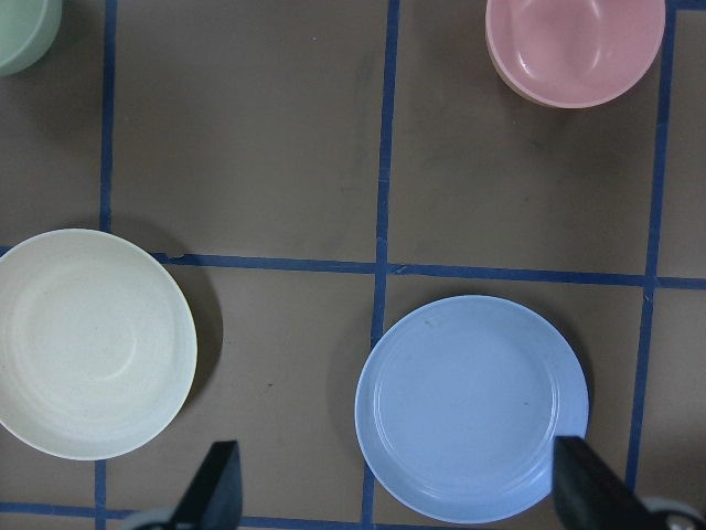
[request] What is the Euclidean distance between the point at <163, 72> and the point at <307, 398>?
1) 0.315m
2) 0.202m
[reply] 1
[request] What is the Euclidean distance between the point at <684, 44> and the point at <252, 440>?
1) 0.518m
2) 0.885m
[reply] 1
[request] What is the Euclidean distance between the point at <203, 281> and the point at <543, 248>?
1) 0.101m
2) 0.175m
3) 0.304m
4) 0.058m
[reply] 3
[request] Quick one: depth of the point at <252, 440>?
1) 0.470m
2) 3.184m
3) 1.683m
4) 0.890m
[reply] 1
[request] From this vantage point, how far off is the point at <543, 248>?
1) 0.455m
2) 0.221m
[reply] 1
